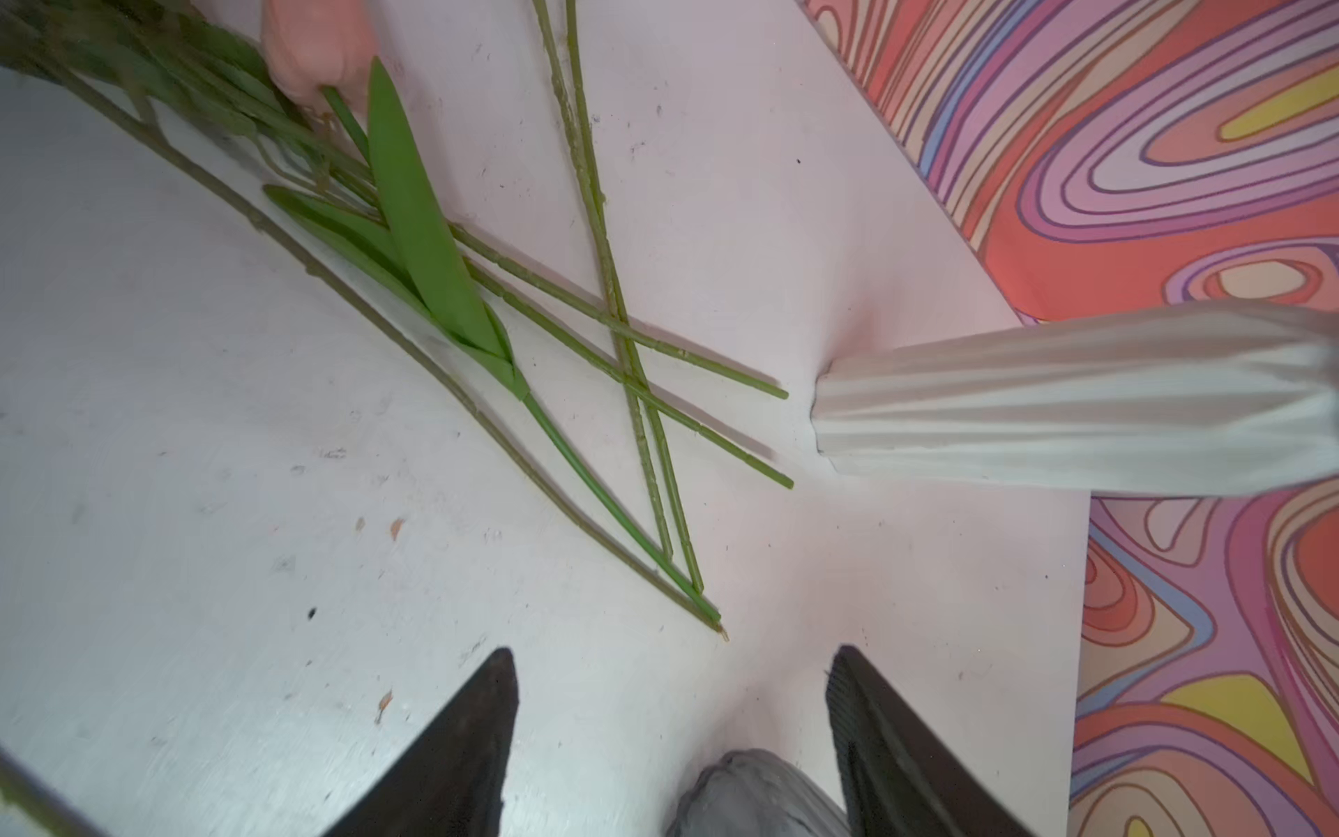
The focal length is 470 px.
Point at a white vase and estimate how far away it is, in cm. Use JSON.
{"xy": [1183, 399], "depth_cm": 18.5}
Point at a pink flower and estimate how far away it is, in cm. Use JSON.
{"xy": [318, 42], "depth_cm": 15.6}
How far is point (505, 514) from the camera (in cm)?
21.1
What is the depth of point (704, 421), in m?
0.279
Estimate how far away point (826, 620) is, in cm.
33.1
